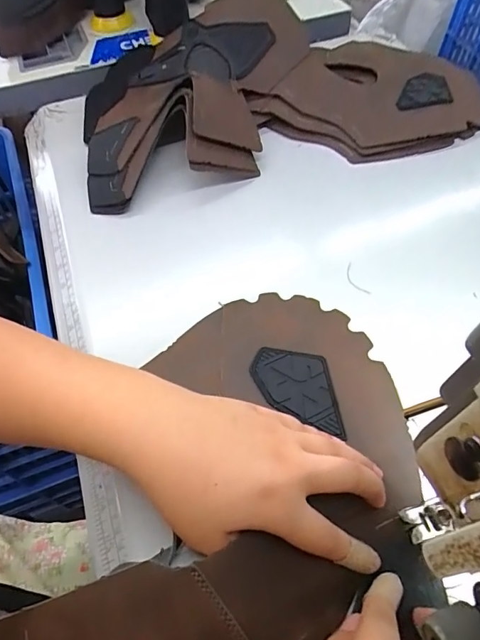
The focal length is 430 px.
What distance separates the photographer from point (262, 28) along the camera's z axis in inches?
19.98

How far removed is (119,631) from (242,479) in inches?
4.09

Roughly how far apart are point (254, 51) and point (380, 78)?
0.15 meters

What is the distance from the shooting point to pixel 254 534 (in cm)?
24.3

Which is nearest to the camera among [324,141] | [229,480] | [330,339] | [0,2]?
[229,480]

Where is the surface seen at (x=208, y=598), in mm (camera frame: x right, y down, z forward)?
(-17, 151, 223)

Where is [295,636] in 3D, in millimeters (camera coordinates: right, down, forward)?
(30, 175, 228)

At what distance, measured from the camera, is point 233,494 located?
0.707 ft

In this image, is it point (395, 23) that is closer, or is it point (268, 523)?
point (268, 523)

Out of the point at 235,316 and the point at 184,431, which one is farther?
the point at 235,316

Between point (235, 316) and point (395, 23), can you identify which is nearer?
point (235, 316)

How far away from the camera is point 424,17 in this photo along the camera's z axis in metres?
0.99

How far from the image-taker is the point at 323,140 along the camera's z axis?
0.48 meters

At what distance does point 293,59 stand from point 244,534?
502mm

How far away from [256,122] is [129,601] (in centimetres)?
47.0

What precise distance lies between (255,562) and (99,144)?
0.42m

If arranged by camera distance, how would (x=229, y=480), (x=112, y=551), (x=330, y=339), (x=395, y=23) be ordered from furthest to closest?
(x=395, y=23) → (x=330, y=339) → (x=112, y=551) → (x=229, y=480)

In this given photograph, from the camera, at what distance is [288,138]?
489 millimetres

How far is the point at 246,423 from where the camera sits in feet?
0.80

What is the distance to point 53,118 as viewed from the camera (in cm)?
52.3

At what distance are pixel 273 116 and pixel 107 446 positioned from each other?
42.0cm

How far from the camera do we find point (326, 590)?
0.794 feet

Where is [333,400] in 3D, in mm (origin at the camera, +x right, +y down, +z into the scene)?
(67, 59, 312)
